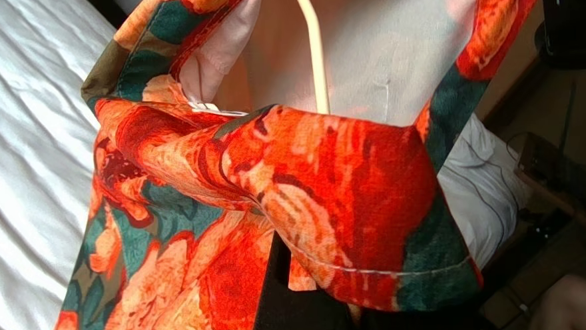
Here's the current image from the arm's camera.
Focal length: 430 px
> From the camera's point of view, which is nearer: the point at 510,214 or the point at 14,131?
The point at 14,131
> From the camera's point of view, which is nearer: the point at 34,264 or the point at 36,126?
The point at 34,264
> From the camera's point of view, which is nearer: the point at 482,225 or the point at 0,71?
The point at 0,71
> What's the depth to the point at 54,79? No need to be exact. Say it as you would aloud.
Twenty-seven inches
